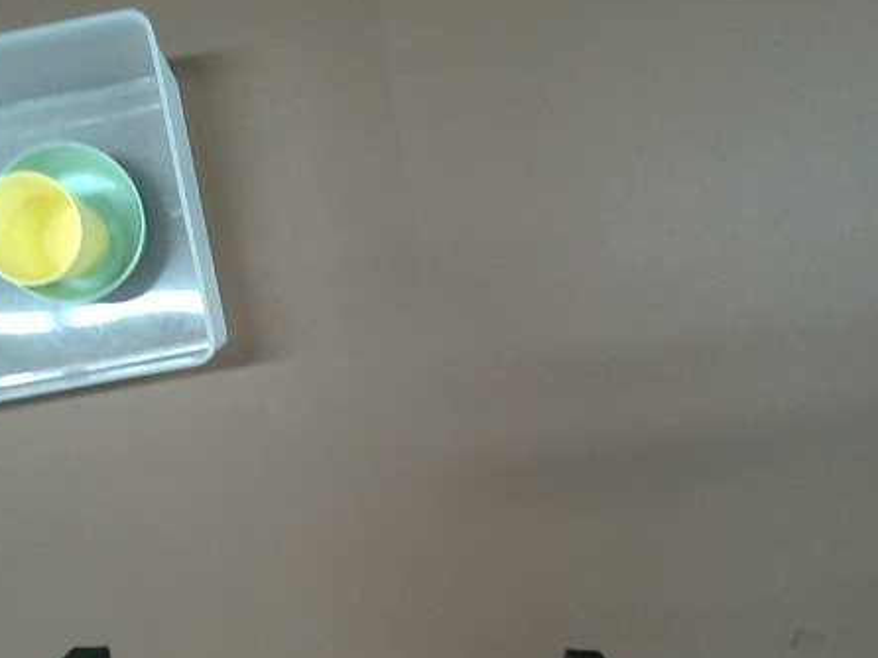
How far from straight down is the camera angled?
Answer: Around 5°.
